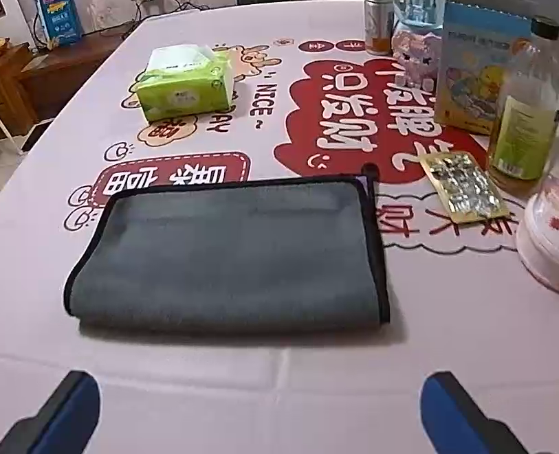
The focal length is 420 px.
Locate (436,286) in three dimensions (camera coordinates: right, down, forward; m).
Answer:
(0.146, 0.053, 0.370)

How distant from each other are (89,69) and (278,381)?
226.1 cm

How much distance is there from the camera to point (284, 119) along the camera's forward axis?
580 millimetres

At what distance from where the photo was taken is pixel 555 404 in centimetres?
27.4

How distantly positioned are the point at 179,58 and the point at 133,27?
6.335ft

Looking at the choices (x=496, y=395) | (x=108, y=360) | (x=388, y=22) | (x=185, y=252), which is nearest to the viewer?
(x=496, y=395)

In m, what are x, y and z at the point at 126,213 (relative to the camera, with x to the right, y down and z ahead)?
(-0.176, -0.017, 0.464)

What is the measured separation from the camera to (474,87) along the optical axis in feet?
1.561

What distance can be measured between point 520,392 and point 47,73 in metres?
2.584

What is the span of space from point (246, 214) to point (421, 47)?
14.80 inches

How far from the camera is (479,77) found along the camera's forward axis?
1.520 ft

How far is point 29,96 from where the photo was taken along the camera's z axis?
219.8cm

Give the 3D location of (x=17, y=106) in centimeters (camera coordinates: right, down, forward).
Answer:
(-158.0, -76.5, 213.2)

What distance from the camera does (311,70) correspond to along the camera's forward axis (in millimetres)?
679

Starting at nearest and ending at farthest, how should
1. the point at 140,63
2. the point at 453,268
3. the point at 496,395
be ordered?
1. the point at 496,395
2. the point at 453,268
3. the point at 140,63

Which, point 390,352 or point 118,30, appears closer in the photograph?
point 390,352

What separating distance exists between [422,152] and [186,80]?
342 millimetres

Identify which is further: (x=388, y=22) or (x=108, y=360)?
(x=388, y=22)

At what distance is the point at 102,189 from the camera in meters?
0.522

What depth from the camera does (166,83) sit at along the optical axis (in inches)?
22.65

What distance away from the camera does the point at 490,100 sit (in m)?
0.477

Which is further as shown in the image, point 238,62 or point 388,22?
point 238,62

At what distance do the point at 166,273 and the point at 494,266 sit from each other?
1.056 feet
